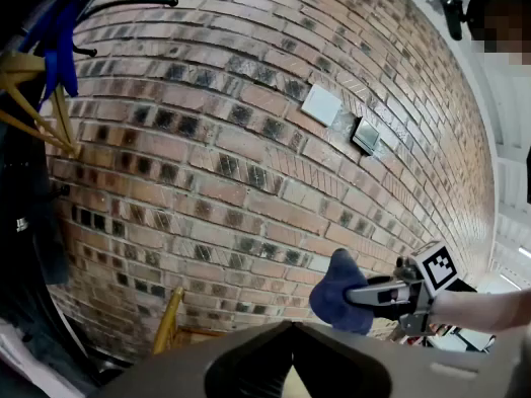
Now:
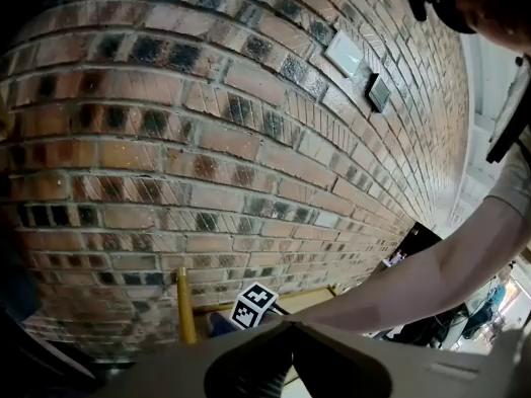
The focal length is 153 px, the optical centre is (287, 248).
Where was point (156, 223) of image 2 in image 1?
[164, 246]
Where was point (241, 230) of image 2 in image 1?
[232, 264]
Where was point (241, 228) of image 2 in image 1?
[232, 262]
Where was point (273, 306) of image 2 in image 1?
hidden
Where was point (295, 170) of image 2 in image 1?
[281, 215]
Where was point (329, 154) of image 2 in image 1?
[317, 200]
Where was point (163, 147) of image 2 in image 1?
[174, 191]
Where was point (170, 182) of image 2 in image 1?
[177, 217]
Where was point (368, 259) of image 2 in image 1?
hidden
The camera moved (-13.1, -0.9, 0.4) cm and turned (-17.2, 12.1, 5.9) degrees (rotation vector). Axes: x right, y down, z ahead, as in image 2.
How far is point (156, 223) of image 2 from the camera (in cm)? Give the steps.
Match in image 1: (164, 246)
Lens distortion: too large to triangulate
Depth ≈ 25.9 cm
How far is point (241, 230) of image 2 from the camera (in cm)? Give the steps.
Match in image 1: (232, 264)
Lens distortion: small
With the camera's turn undone = (232, 264) rotated by (17.2, -12.1, -5.9) degrees = (191, 225)
Shift in x = 191 − 241 = -50 px
Pixels from centre = 191 − 287 = -96 px
Depth = (focal length × move right − pixels from centre × move ahead) / shift = (153 × (-13.1) − (-96) × 0.4) / (-50) = (-2004.3 − (-38.4)) / (-50) = -1965.9 / (-50) = 39.3 cm
